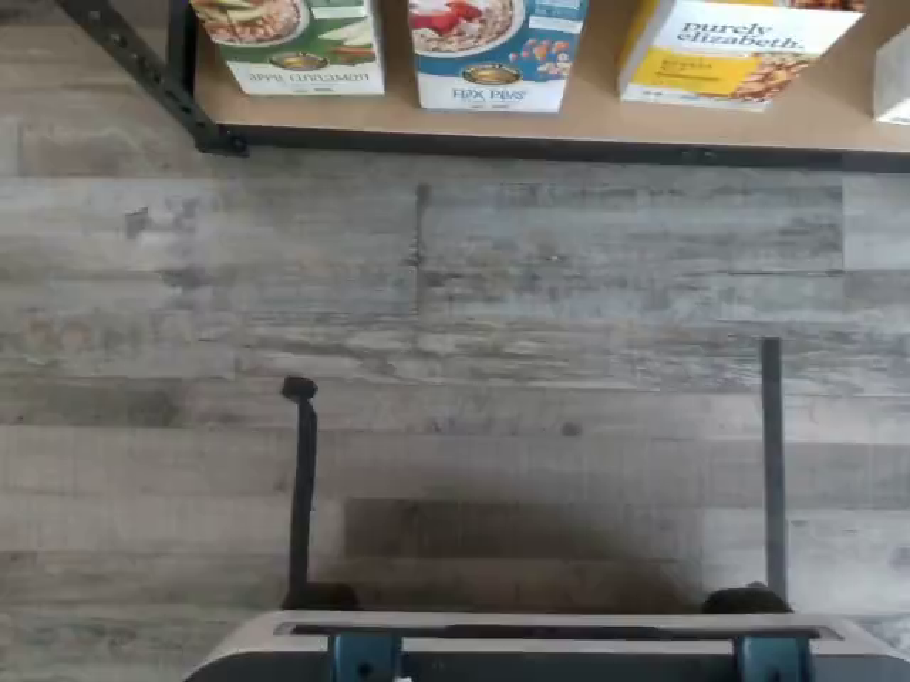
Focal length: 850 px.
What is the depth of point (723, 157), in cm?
82.0
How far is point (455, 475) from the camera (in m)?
0.847
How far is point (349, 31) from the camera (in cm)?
65.1
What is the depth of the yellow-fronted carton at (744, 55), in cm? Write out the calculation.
True size: about 16.3 cm
Edge pixels: (622, 55), (821, 55)
Apparent size = 821 - 622 = 199 px
Distance = focal length * true size / apparent size = 850 * 16.3 / 199 = 69.6 cm
